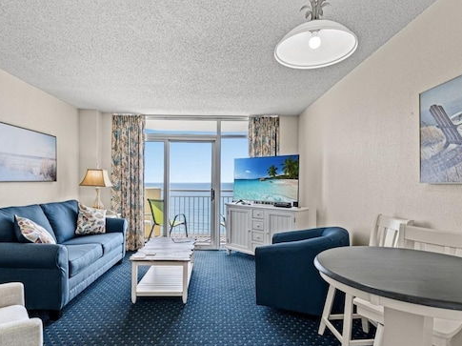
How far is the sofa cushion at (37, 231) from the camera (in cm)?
281.2
